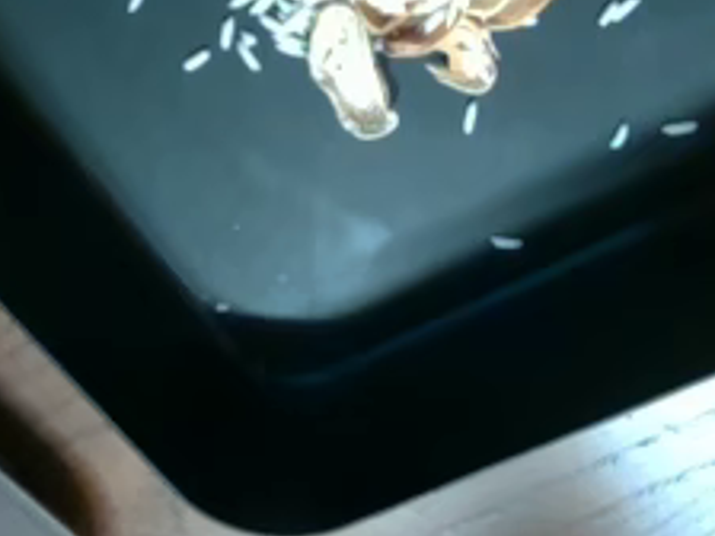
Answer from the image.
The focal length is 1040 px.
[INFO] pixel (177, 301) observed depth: 228 mm.
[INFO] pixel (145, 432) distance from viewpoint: 204 mm.
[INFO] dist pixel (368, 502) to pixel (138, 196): 80 mm.
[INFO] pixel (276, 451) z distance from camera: 231 mm.
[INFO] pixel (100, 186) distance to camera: 216 mm.
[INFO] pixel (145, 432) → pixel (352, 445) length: 47 mm.
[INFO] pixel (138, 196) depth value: 218 mm.
